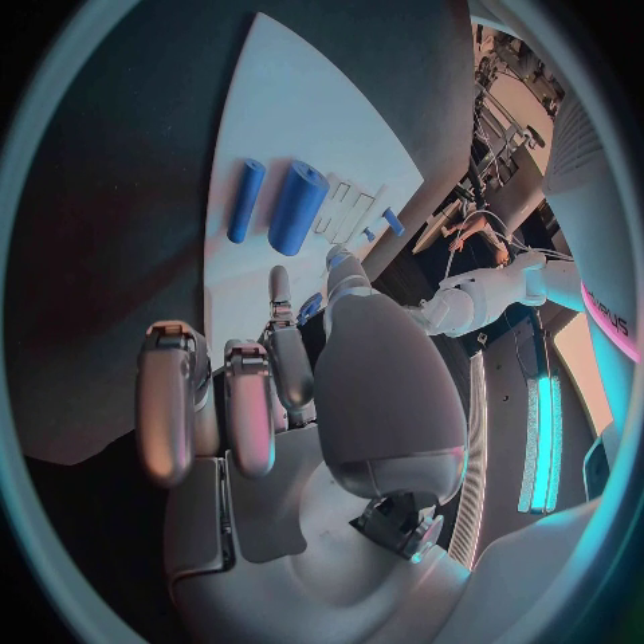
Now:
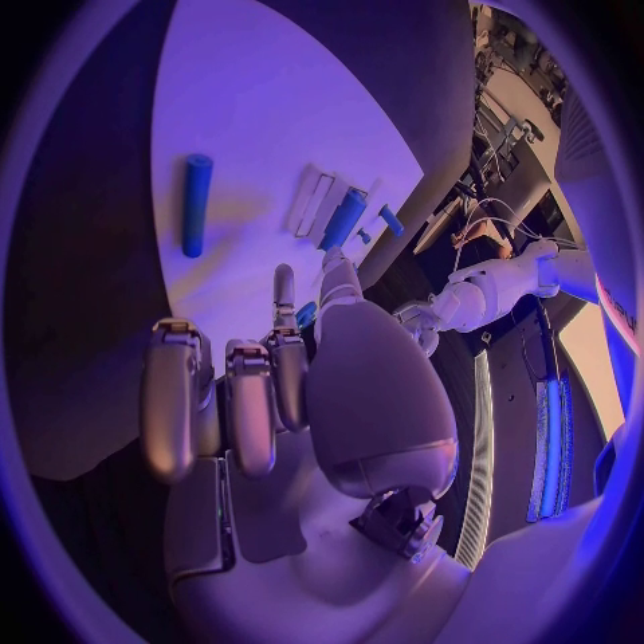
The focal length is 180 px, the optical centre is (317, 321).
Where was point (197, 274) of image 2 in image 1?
[233, 258]
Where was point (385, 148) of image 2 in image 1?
[391, 160]
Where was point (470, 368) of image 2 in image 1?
[465, 368]
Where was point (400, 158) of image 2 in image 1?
[403, 168]
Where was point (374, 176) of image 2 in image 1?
[380, 183]
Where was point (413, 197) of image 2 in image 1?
[414, 201]
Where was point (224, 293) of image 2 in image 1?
[250, 277]
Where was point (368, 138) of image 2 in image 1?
[377, 153]
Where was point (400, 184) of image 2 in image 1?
[402, 189]
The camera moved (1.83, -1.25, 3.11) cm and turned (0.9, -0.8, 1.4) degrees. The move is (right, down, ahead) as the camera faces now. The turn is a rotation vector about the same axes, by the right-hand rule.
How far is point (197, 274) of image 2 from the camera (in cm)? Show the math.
Same point in image 1: (233, 258)
Lens distortion: too large to triangulate
Depth ~ 12.4 cm
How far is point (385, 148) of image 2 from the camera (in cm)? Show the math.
Same point in image 1: (391, 160)
Lens distortion: too large to triangulate
Depth ~ 15.5 cm
